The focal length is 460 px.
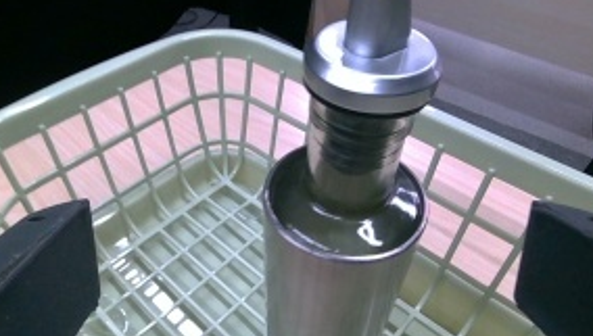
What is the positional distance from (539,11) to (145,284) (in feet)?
4.840

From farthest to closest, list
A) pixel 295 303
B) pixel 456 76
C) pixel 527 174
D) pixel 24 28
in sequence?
1. pixel 456 76
2. pixel 24 28
3. pixel 527 174
4. pixel 295 303

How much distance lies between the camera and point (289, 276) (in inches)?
5.99

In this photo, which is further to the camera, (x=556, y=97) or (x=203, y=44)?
(x=556, y=97)

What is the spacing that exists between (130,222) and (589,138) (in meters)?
1.580

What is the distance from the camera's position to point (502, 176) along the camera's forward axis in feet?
0.815

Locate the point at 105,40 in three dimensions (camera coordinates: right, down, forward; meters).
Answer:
(-0.631, -0.419, 1.470)

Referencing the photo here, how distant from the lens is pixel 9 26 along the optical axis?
121.0cm

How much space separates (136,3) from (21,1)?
1.231 ft

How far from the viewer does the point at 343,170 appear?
0.421 ft

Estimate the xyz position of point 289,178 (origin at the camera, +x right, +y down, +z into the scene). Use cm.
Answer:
(-0.3, 0.4, 15.3)

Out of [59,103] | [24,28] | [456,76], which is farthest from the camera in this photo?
[456,76]

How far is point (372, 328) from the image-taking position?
0.170 m

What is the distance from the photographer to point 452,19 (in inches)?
61.80

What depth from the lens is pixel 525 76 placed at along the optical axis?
1.526 meters

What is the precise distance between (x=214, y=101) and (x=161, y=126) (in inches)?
2.87

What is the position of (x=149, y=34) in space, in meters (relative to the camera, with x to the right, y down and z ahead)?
(-0.528, -0.476, 1.606)

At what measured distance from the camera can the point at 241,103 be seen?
51.8 centimetres

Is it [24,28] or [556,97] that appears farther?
[556,97]

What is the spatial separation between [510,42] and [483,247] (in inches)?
51.91

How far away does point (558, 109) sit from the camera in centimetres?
151.9

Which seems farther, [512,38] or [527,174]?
[512,38]

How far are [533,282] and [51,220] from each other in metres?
0.093
